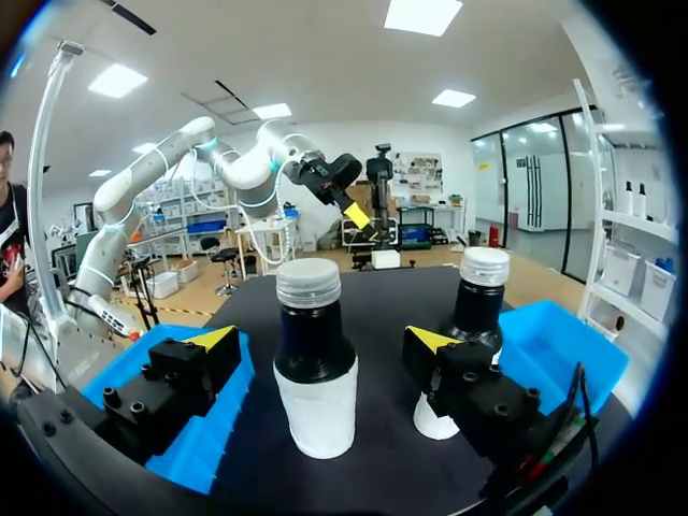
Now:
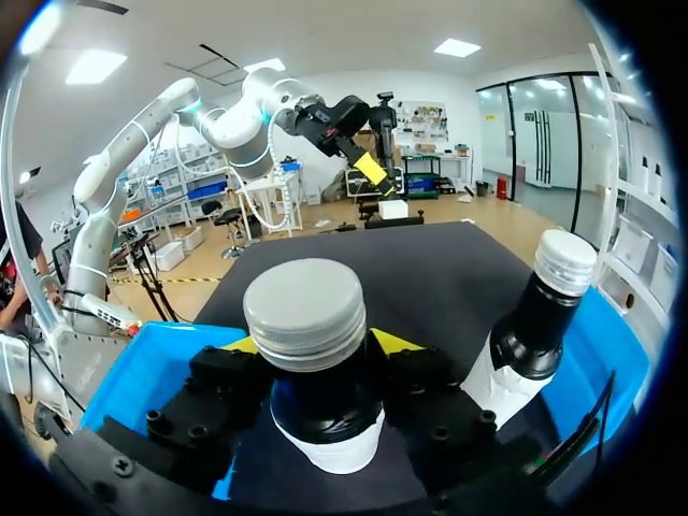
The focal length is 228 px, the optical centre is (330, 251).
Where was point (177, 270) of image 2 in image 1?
[171, 300]
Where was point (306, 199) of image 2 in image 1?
[302, 246]
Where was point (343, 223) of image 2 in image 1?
hidden
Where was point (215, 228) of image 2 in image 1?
[211, 264]
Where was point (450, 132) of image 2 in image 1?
[445, 183]
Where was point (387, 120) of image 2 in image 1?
[384, 172]
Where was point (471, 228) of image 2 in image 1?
[453, 271]
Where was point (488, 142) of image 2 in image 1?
[481, 191]
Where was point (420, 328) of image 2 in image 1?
[397, 348]
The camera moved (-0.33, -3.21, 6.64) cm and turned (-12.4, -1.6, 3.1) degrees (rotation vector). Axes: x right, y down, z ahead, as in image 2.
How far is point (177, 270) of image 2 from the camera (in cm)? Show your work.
In image 1: (171, 300)
Lens distortion: too large to triangulate
Depth ≈ 223.5 cm
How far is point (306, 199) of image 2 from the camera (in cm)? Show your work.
In image 1: (302, 246)
Lens distortion: small
Without the rotation = (302, 246) rotated by (12.4, 1.6, -3.1) degrees = (306, 197)
Shift in y = 197 - 199 = -2 px, too small to triangulate
Depth ≈ 410.0 cm
